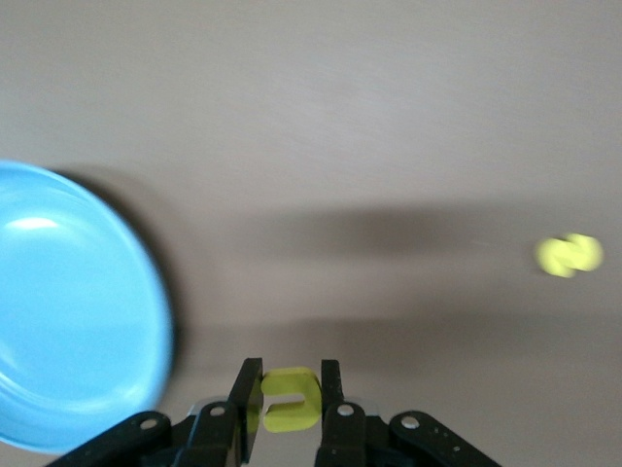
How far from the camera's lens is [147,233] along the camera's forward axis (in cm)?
24.5

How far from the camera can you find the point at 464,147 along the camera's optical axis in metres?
0.206

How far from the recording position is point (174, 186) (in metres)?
0.236

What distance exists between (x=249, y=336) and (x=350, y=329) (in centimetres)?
6.7

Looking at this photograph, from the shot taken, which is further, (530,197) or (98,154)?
(98,154)

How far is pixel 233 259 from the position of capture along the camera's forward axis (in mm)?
239

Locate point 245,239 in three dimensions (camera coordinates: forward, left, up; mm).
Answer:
(236, 43, -1)

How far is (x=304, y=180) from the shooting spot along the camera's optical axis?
22.3 centimetres

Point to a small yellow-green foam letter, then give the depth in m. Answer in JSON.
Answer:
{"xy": [310, 397], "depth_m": 0.151}

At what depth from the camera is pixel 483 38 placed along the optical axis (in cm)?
19.5

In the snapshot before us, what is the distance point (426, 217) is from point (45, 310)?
0.858 feet

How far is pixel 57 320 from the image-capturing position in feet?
0.846

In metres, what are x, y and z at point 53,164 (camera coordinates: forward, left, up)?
(0.247, 0.172, 0.048)

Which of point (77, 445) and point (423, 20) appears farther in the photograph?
point (77, 445)

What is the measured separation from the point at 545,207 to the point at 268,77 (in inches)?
6.74

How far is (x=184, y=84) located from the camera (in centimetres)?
22.4

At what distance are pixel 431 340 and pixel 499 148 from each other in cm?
11.7

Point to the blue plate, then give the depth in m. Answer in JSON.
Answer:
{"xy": [68, 311], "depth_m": 0.255}

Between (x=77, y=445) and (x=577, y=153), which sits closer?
(x=577, y=153)
